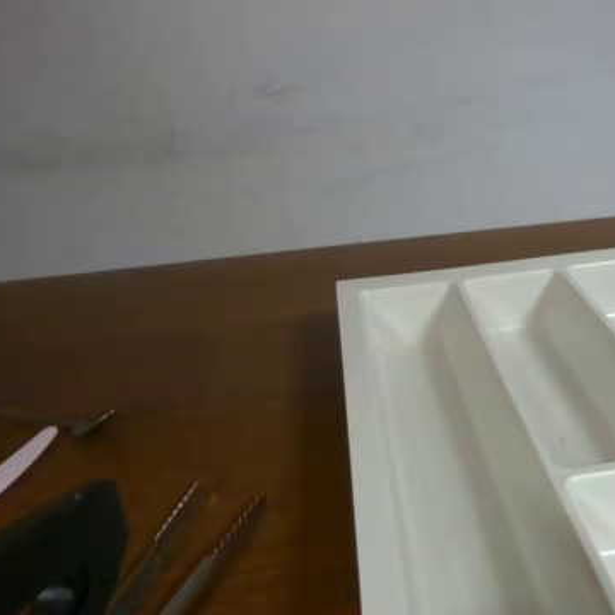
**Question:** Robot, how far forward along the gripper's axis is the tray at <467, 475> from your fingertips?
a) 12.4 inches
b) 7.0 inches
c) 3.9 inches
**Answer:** b

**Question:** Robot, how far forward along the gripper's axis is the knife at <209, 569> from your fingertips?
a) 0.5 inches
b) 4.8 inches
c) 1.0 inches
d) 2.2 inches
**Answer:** b

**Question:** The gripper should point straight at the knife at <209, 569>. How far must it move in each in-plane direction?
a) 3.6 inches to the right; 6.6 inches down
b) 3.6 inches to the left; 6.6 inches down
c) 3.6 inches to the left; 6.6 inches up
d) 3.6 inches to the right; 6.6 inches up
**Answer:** b

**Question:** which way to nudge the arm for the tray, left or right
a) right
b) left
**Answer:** a

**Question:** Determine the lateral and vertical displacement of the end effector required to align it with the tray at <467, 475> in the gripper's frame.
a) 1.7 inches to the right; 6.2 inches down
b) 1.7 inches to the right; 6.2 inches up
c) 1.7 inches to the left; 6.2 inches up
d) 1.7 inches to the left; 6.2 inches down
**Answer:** a

